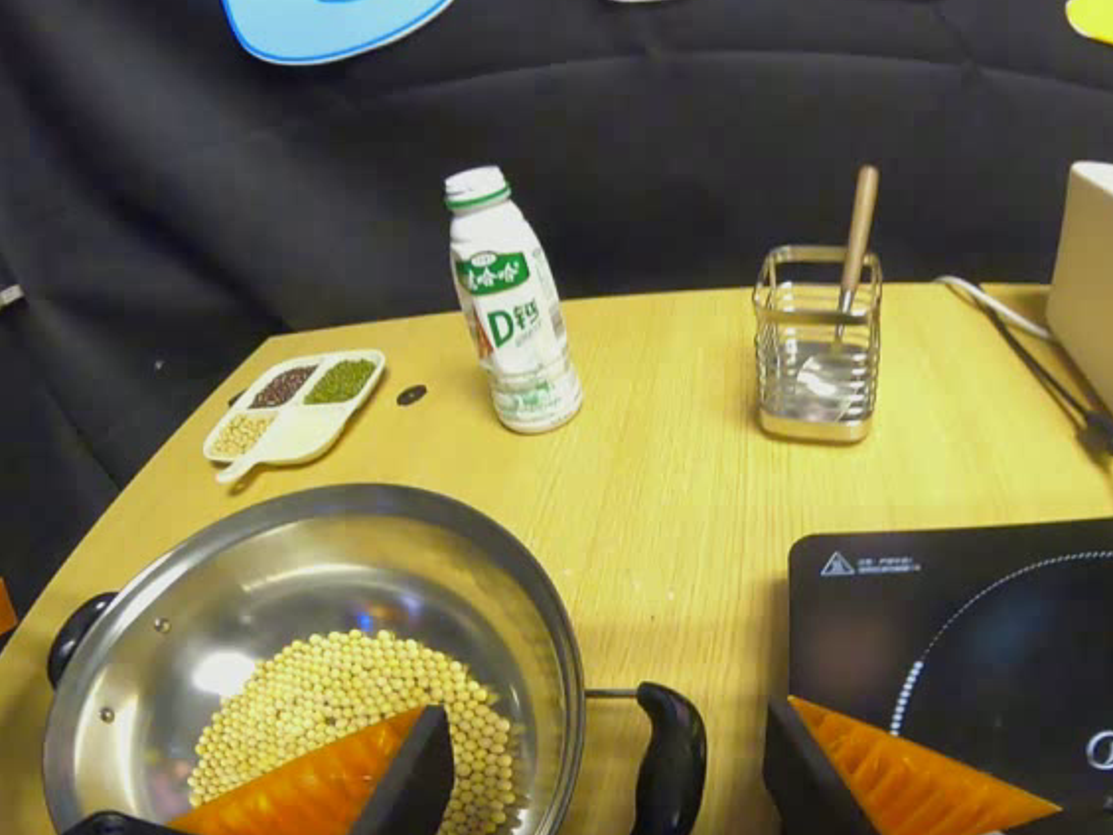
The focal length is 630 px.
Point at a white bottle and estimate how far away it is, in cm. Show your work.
Position in the image: (514, 301)
Opposite edges: (463, 314), (555, 285)
Apparent size = sqrt((555 - 463)^2 + (314 - 285)^2) = 96 px
Physical size ≈ 6.6 cm
Distance from the camera = focal length * physical size / apparent size = 630 * 6.6 / 96 = 43.3 cm
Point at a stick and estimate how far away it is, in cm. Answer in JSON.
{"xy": [859, 227], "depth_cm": 39.2}
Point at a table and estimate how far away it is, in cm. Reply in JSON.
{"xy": [677, 508], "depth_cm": 39.6}
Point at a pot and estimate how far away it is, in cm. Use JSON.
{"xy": [285, 583], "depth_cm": 33.5}
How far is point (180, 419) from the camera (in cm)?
83.8
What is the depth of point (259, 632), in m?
0.325
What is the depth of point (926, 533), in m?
0.274
